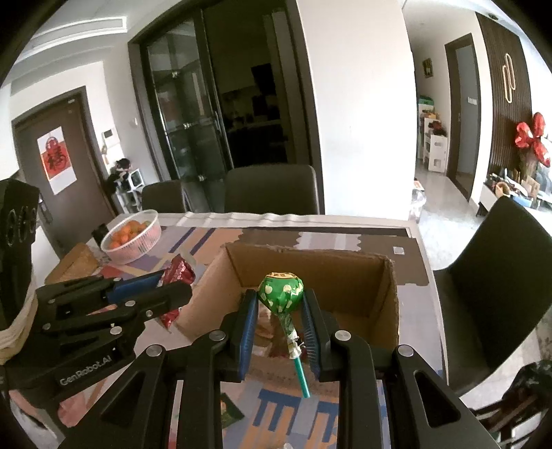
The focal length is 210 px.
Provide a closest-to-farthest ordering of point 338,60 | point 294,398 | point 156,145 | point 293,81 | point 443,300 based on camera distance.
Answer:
point 294,398
point 443,300
point 338,60
point 293,81
point 156,145

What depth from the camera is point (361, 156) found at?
1134 mm

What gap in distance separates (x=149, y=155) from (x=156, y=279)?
207.0 centimetres

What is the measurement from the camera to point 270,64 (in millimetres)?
1127

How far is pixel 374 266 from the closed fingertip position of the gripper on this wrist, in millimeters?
164

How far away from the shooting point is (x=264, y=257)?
0.295 m

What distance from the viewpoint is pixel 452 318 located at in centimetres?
45.0

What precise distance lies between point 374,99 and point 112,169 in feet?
8.074

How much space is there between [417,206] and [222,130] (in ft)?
5.653

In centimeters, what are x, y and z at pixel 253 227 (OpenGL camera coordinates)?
(-7.5, 3.1, -62.2)

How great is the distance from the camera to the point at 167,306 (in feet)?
0.376

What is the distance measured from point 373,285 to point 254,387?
22.9 centimetres

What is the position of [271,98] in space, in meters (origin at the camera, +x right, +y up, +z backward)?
(-0.058, 1.008, -1.304)

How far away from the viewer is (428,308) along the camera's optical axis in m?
0.305

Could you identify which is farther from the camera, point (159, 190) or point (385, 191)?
point (385, 191)

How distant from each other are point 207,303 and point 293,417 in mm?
202

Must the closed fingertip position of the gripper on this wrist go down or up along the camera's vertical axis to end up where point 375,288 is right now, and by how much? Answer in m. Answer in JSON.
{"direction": "down", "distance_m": 0.033}

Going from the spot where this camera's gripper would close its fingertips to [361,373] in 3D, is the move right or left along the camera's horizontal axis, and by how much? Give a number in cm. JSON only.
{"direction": "right", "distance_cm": 2.6}

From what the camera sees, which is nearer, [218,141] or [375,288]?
[375,288]

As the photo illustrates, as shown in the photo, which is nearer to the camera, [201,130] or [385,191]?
[385,191]

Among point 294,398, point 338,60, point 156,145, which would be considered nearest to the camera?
point 294,398

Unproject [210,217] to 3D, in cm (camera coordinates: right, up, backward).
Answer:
(-24.4, 7.3, -72.3)

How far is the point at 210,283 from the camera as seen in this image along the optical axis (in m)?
0.272

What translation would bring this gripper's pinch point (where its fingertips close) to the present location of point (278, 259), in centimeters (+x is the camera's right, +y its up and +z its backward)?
(-0.2, 0.7, -16.0)

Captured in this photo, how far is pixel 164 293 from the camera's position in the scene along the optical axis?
11.7 centimetres

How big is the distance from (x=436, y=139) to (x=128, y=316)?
357.0cm

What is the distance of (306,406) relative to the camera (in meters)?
0.226
